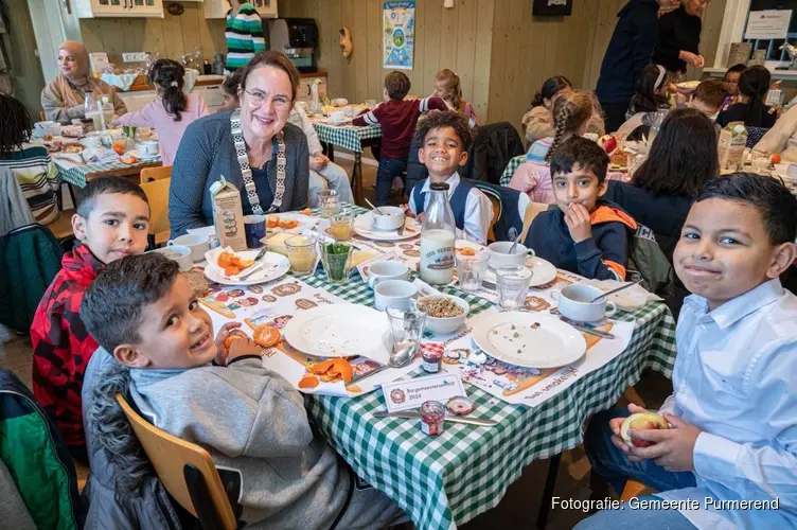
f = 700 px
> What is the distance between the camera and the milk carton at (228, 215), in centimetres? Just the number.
188.2
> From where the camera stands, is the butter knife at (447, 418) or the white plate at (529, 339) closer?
butter knife
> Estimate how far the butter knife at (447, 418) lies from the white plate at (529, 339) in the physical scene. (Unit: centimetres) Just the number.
31.2
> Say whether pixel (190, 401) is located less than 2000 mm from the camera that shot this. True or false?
true
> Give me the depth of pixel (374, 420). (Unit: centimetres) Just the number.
126.0
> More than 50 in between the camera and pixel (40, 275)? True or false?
true
